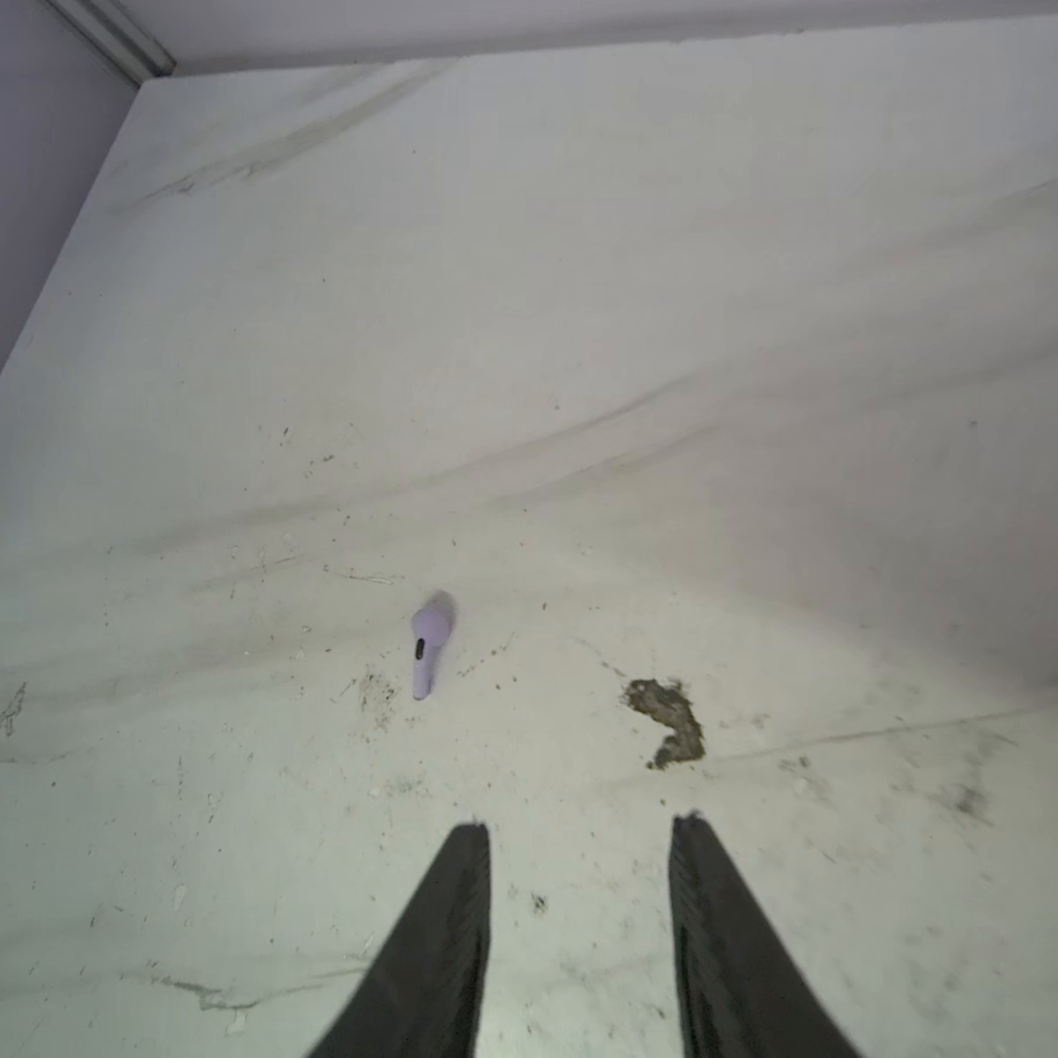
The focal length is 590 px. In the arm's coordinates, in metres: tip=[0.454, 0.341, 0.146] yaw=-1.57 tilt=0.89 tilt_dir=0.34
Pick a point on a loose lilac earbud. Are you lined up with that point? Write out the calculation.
Loose lilac earbud: pixel (429, 642)
Spot straight below the gripper: (699, 795)
Offset right in the image ~ -0.101 m
Offset up in the image ~ 0.051 m
Image right, in the arm's axes = (cos(yaw), sin(yaw)) = (cos(-1.57), sin(-1.57)) = (0.001, -1.000)
Image up, in the arm's axes = (-sin(yaw), cos(yaw)) = (1.000, 0.001)
Move = offset right * image right + offset up * image up = -0.101 * (0.001, -1.000) + 0.051 * (1.000, 0.001) = (0.051, 0.101) m
Goal = tip + move = (0.454, 0.341) + (0.051, 0.101) = (0.505, 0.442) m
Length of the move = sqrt(0.051**2 + 0.101**2) = 0.113 m
Lined up (within 0.02 m)? 0.113 >= 0.02, so no
